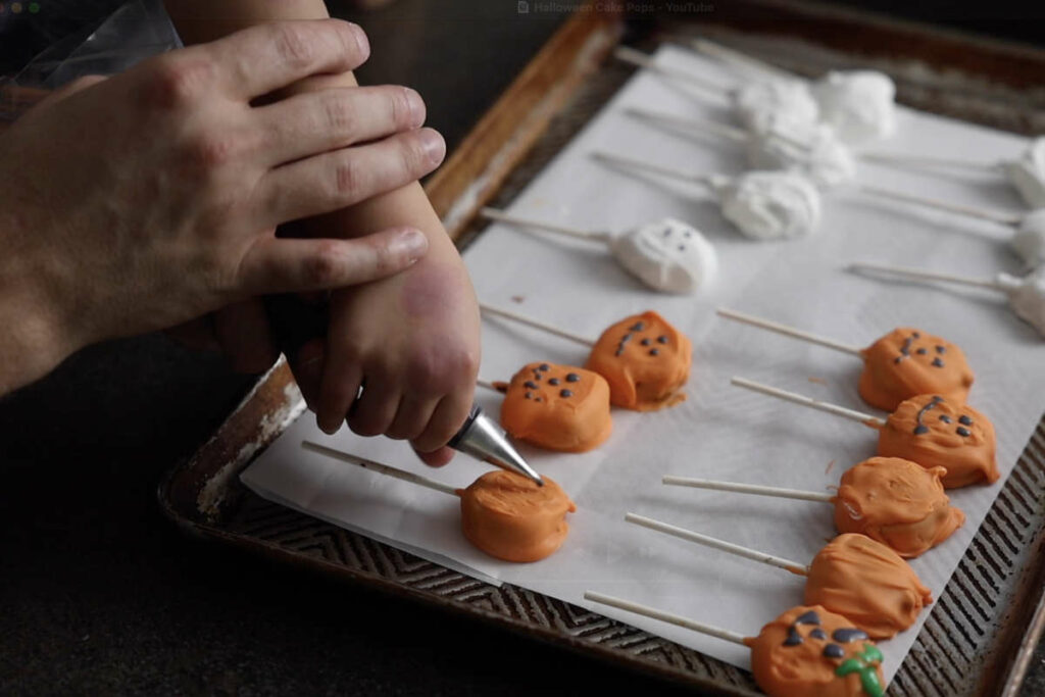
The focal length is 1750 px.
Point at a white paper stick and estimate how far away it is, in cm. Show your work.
Location: (718, 545)
Edges: (624, 515), (808, 571)
Apparent size = sqrt((808 - 624)^2 + (571 - 515)^2) = 192 px
Physical size: about 7.1 cm
Depth = focal length * physical size / apparent size = 1750 * 7.1 / 192 = 64.7 cm
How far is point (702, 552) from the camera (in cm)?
65.1
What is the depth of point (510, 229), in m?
0.81
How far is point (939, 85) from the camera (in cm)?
89.6
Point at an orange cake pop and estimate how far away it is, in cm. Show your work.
Location: (891, 362)
Edges: (718, 312), (971, 384)
Apparent size = sqrt((971 - 718)^2 + (384 - 312)^2) = 263 px
Physical size: about 10.6 cm
Depth = focal length * physical size / apparent size = 1750 * 10.6 / 263 = 70.5 cm
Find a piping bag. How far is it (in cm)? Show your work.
Location: (469, 435)
Edges: (264, 301), (542, 481)
Apparent size = sqrt((542 - 264)^2 + (481 - 301)^2) = 331 px
Physical size: about 11.9 cm
Depth = focal length * physical size / apparent size = 1750 * 11.9 / 331 = 62.9 cm
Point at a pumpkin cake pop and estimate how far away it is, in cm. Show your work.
Location: (839, 578)
Edges: (626, 515), (931, 601)
Apparent size = sqrt((931 - 626)^2 + (601 - 515)^2) = 317 px
Physical size: about 11.2 cm
Depth = focal length * physical size / apparent size = 1750 * 11.2 / 317 = 61.8 cm
